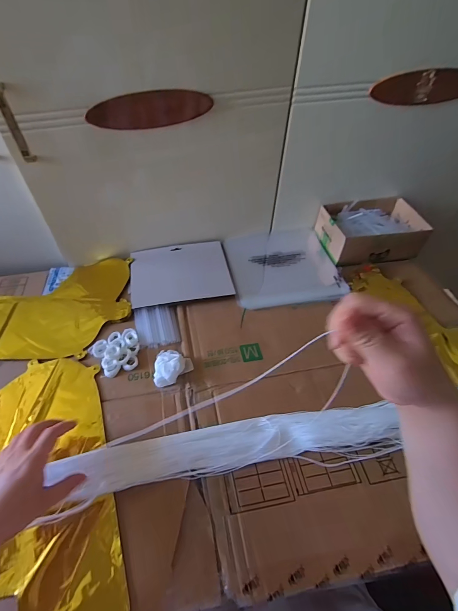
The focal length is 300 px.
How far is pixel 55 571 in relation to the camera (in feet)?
1.081

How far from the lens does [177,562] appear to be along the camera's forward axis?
13.26 inches

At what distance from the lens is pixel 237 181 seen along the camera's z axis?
25.44 inches

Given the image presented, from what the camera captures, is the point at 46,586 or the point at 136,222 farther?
the point at 136,222

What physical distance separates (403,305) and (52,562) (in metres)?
0.668

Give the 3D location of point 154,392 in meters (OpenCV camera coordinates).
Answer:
(-0.118, 0.136, 0.460)

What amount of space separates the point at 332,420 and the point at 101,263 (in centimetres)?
54.1

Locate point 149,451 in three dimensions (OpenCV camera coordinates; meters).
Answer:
(-0.107, 0.194, 0.391)

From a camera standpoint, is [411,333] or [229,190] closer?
[411,333]

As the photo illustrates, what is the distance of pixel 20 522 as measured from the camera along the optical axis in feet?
0.911

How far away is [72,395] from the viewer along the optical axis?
1.457ft

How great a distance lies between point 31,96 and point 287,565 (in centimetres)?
83.5

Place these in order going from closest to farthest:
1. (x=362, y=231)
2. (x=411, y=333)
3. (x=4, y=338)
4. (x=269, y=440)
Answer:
(x=411, y=333) < (x=269, y=440) < (x=4, y=338) < (x=362, y=231)

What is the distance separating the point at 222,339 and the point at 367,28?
867mm

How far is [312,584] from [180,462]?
0.636 ft

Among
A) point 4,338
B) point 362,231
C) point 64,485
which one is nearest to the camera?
point 64,485

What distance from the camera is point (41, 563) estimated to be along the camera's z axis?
0.325 m

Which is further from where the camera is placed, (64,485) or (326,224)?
(326,224)

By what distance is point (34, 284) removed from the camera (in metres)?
0.606

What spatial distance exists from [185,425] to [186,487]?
0.078 meters

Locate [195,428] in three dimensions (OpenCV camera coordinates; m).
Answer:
(-0.050, 0.177, 0.429)

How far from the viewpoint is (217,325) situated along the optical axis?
551 mm

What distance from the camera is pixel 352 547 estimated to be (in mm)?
359
